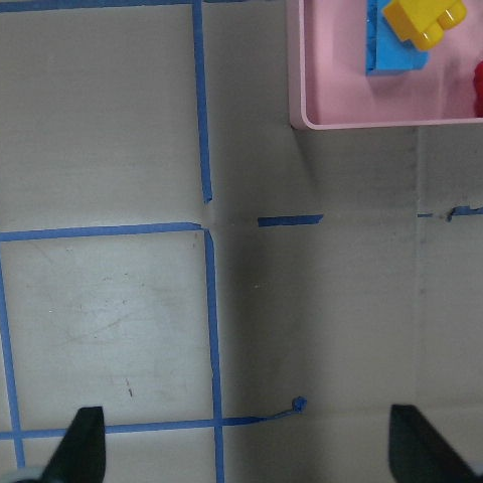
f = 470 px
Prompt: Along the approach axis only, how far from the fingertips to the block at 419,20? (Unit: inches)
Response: 11.8

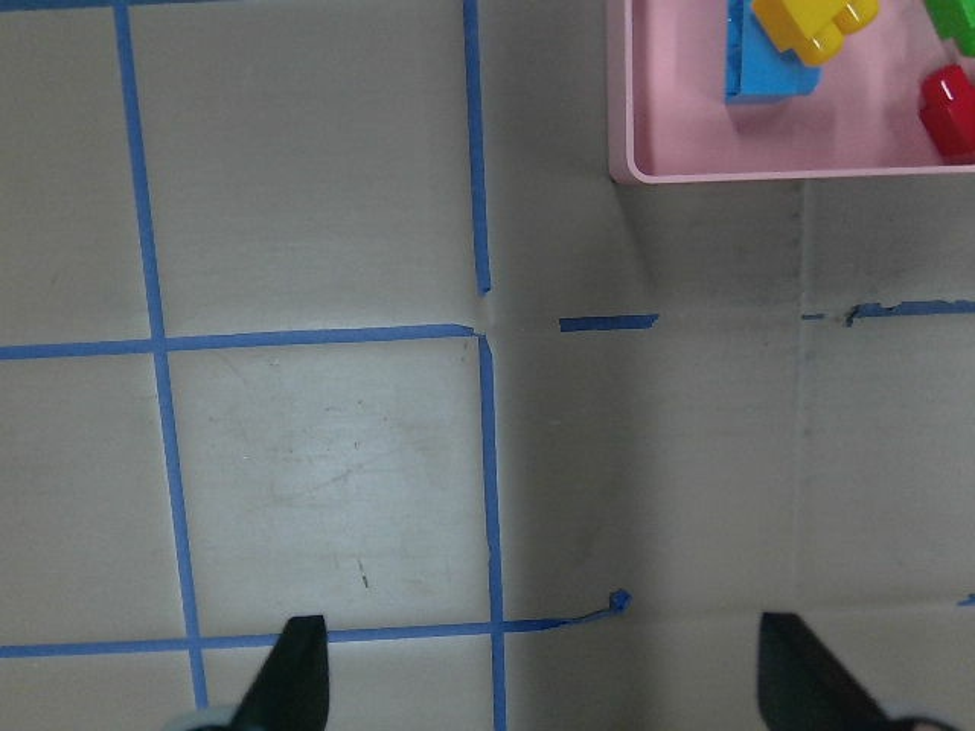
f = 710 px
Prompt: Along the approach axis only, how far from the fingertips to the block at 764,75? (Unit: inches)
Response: 13.1

